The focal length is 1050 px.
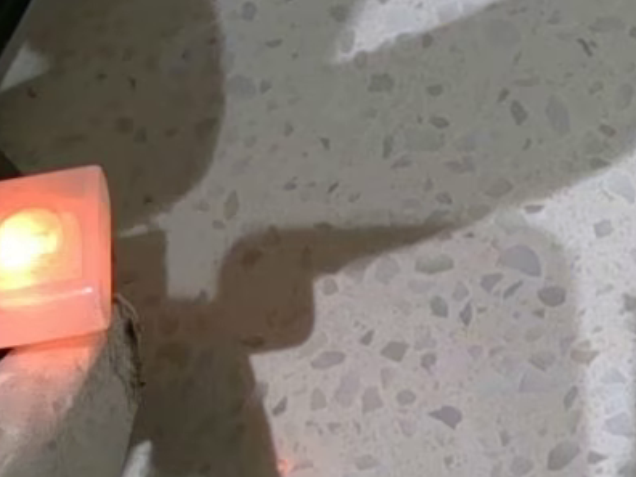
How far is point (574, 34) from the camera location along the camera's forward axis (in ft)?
0.512

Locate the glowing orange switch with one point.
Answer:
(2, 260)

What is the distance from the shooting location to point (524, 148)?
15.0 cm

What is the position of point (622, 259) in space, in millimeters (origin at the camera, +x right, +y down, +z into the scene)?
(41, 3, 138)

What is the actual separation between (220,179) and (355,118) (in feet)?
0.074

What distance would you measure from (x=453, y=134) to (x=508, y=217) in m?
0.016

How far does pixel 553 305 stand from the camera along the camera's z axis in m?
0.137

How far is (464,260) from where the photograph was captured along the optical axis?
144 millimetres

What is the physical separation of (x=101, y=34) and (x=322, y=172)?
50mm

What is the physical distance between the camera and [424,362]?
0.457 feet

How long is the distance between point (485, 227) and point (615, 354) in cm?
2.6

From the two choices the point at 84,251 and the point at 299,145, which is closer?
the point at 84,251

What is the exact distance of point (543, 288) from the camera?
0.139m

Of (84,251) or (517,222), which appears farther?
(517,222)

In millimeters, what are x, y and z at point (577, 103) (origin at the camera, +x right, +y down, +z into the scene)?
(38, -19, 150)

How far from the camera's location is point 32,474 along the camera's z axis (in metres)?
0.095

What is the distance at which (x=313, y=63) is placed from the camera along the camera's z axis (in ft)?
0.549
